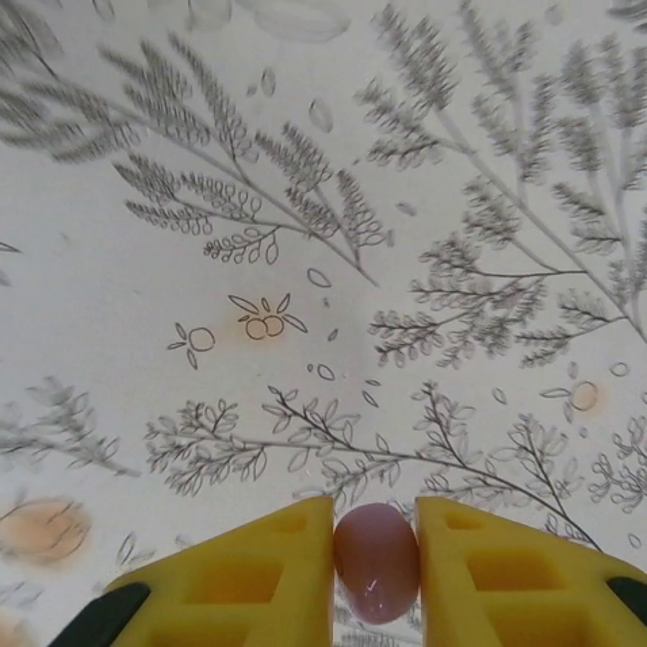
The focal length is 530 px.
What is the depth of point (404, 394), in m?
0.140
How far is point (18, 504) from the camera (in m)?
0.119
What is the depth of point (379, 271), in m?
0.131
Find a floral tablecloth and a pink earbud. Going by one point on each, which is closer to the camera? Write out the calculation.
Floral tablecloth: pixel (340, 201), depth ~ 12.5 cm
Pink earbud: pixel (375, 567), depth ~ 8.3 cm
Comparison: 8.3 < 12.5
Closer to the camera: pink earbud
